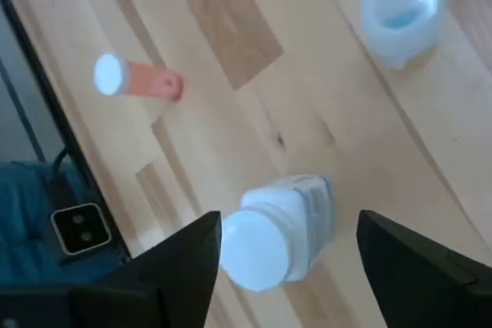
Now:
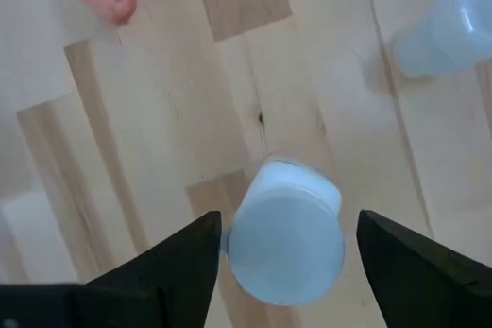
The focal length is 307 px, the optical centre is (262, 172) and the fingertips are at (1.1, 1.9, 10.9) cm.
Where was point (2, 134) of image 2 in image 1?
[131, 190]
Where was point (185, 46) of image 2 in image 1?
[217, 101]
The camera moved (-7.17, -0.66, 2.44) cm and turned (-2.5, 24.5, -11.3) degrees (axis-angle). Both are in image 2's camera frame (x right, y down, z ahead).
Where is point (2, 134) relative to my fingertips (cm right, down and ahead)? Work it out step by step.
In image 1: (131, 190)
Lens distortion: small
With the camera's turn undone = (131, 190) rotated by (2.5, -24.5, 11.3) degrees = (-73, 129)
Shift in x = -73 − 2 = -75 px
Pixels from centre = -73 − 262 = -335 px
Depth = (focal length × move right − pixels from centre × move ahead) ÷ shift = (307 × (-7.17) − (-335) × 2.44) ÷ (-75) = (-2201.19 − (-817.4)) ÷ (-75) = -1383.79 ÷ (-75) = 18.5 cm
Right of the camera ≈ -16.0 cm
Down from the camera ≈ -2.3 cm
From the fingertips = (right, down, depth) − fingertips = (-16.0, -2.3, 18.5) − (1.1, 1.9, 10.9) = (-17.1, -4.2, 7.6) cm
Is that point where the fingertips would close? no
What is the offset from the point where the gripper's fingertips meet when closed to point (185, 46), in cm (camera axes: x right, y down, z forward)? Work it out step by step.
In image 1: (217, 101)
Lens distortion: small
With the camera's turn undone = (217, 101) rotated by (2.5, -24.5, 11.3) degrees = (84, 50)
Shift in x = 84 − 185 = -101 px
Pixels from centre = 84 − 262 = -178 px
Depth = (focal length × move right − pixels from centre × move ahead) ÷ shift = (307 × (-7.17) − (-178) × 2.44) ÷ (-101) = (-2201.19 − (-434.32)) ÷ (-101) = -1766.87 ÷ (-101) = 17.5 cm
Right of the camera = (x − centre x) × depth ÷ focal length = (185 − 262) × 17.5 ÷ 307 = -4.4 cm
Down from the camera = (y − centre y) × depth ÷ focal length = (46 − 172) × 17.5 ÷ 307 = -7.2 cm
From the fingertips = (right, down, depth) − fingertips = (-4.4, -7.2, 17.5) − (1.1, 1.9, 10.9) = (-5.5, -9.1, 6.6) cm
Is that point where the fingertips would close? no
